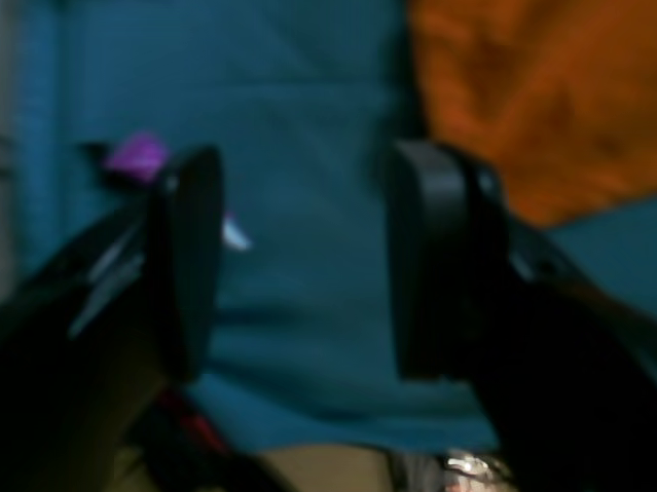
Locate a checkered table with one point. Not in frame.
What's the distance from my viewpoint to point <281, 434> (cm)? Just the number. 24.2
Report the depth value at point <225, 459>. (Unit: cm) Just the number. 23.5
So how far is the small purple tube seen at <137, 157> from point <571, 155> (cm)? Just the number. 22.7
